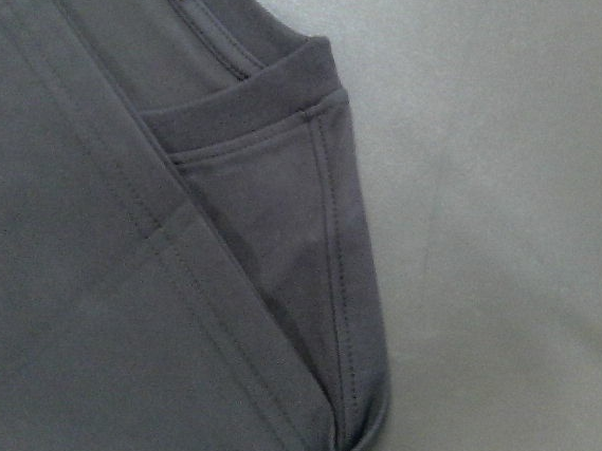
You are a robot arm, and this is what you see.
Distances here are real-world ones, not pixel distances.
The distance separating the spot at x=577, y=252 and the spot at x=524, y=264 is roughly 1.7 centimetres.
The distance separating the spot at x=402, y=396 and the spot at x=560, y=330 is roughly 5.4 centimetres.
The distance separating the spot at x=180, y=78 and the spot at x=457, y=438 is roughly 15.4 centimetres.
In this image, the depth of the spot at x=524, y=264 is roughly 15.9 centimetres.
